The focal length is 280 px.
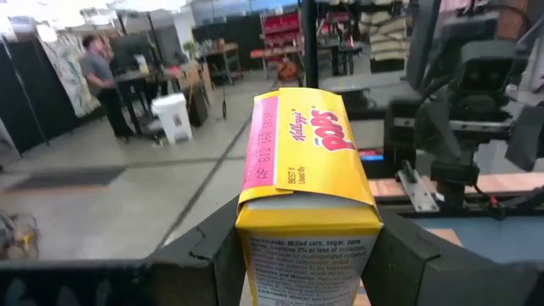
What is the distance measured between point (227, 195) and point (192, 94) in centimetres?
249.0

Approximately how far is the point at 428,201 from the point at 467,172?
0.12m

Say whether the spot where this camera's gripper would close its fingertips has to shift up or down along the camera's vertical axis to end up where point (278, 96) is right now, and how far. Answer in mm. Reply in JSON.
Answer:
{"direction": "up", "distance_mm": 43}

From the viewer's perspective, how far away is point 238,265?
8.2cm

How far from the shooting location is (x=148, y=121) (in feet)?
14.48

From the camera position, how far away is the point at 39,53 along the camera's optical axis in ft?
14.11

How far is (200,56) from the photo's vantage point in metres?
5.46

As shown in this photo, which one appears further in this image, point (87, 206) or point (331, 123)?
point (87, 206)

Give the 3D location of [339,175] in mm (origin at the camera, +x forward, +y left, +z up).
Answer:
(80, -19, -6)

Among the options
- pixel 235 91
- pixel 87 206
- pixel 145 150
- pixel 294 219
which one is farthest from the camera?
pixel 235 91

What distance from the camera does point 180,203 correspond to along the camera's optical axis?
8.213 ft

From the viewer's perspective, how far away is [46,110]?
4467 millimetres

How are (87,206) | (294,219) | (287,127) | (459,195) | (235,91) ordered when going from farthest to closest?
(235,91) → (87,206) → (459,195) → (287,127) → (294,219)

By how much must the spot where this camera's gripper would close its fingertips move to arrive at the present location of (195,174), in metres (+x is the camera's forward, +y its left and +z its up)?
(2.876, 0.861, -0.186)

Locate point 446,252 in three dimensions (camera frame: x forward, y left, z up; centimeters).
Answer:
(6.1, -3.8, -2.2)

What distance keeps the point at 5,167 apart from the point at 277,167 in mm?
5678

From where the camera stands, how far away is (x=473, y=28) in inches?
12.61

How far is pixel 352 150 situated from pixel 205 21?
608.2 cm

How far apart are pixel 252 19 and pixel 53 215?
4.88 m

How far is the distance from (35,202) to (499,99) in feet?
12.79

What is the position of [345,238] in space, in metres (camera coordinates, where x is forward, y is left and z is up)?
(0.075, -0.019, -0.022)

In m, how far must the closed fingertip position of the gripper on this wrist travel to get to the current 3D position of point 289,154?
0.03

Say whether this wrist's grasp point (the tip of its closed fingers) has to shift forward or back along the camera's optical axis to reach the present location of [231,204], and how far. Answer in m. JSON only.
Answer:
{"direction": "back", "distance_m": 0.017}

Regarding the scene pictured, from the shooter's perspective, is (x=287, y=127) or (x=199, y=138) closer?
(x=287, y=127)

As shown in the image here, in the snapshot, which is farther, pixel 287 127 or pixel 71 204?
pixel 71 204

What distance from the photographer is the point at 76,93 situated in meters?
4.74

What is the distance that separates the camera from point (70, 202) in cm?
281.4
